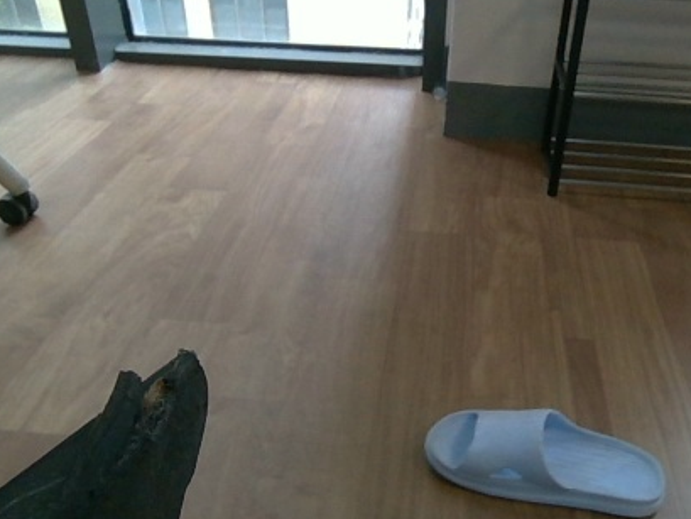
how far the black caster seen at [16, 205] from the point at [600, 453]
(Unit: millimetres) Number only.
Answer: 937
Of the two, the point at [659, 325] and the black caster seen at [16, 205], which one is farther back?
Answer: black caster seen at [16, 205]
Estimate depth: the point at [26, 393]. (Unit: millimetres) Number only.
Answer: 803
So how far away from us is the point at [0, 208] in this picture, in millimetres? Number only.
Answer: 1110
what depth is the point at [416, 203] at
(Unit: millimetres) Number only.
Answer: 1126
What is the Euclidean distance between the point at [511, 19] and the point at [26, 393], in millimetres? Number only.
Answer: 947
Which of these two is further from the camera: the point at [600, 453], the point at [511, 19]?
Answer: point at [511, 19]
